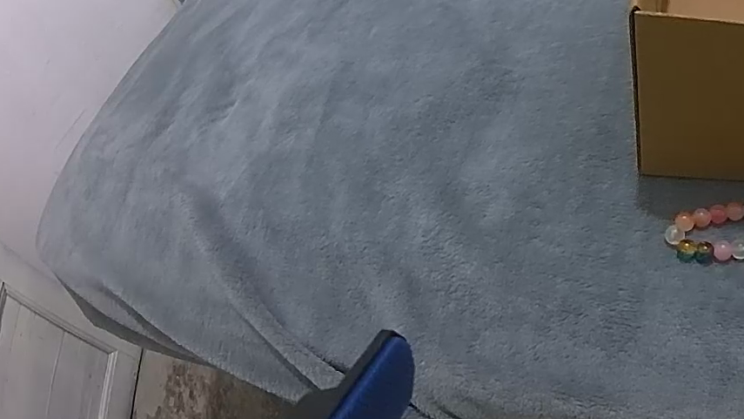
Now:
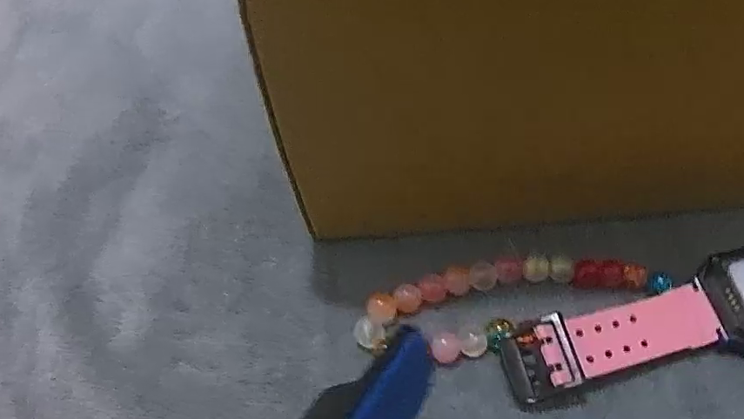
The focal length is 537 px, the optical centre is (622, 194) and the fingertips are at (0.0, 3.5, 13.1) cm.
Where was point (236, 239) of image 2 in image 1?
[580, 166]
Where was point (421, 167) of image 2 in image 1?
[725, 136]
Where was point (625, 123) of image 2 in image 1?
out of view
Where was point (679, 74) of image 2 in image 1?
out of view
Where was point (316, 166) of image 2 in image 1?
[656, 133]
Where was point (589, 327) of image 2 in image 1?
out of view
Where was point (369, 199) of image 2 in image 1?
[686, 152]
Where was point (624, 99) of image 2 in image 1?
out of view
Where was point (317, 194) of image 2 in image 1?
[652, 149]
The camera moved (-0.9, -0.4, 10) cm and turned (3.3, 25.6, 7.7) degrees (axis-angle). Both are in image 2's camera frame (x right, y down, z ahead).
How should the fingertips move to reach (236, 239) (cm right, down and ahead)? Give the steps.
In image 1: (580, 166)
Lens distortion: too large to triangulate
Depth ≈ 16.1 cm
Right of the camera ≈ -14.4 cm
Down from the camera ≈ 1.7 cm
From the fingertips = (right, down, depth) - fingertips = (-14.4, 1.7, 16.1) - (0.0, 3.5, 13.1) = (-14.4, -1.8, 3.0) cm
Between the fingers? no
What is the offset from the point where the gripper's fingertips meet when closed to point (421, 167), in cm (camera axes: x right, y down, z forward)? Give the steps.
In image 1: (725, 136)
Lens distortion: too large to triangulate
Depth ≈ 15.8 cm
Right of the camera ≈ -6.2 cm
Down from the camera ≈ -0.8 cm
From the fingertips = (right, down, depth) - fingertips = (-6.2, -0.8, 15.8) - (0.0, 3.5, 13.1) = (-6.2, -4.3, 2.7) cm
Between the fingers? no
